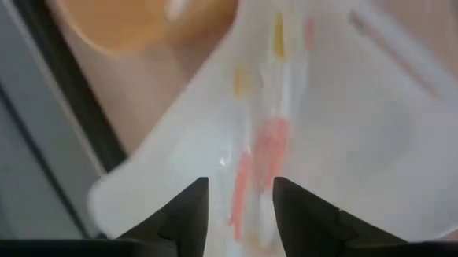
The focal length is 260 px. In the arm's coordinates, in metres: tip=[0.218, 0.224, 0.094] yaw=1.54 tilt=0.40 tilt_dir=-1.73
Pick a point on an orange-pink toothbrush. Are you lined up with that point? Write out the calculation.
Orange-pink toothbrush: at (271, 145)
Where the gripper would land: (284, 135)
Offset right in the picture ≈ -0.008 m
Offset up in the picture ≈ -0.008 m
Picture right, in the arm's axes = (cos(yaw), sin(yaw)) = (cos(1.54), sin(1.54)) = (0.031, 1.000)
Picture up, in the arm's axes = (-sin(yaw), cos(yaw)) = (-1.000, 0.031)
Move = offset right · picture right + offset up · picture up = -0.008 · (0.031, 1.000) + (-0.008) · (-1.000, 0.031) = (0.008, -0.008) m
New position = tip + move = (0.218, 0.224) + (0.008, -0.008) = (0.226, 0.216) m
Distance to move = √(0.008² + (-0.008)²) = 0.011 m
Lined up (within 0.02 m)? 0.011 < 0.02, so yes
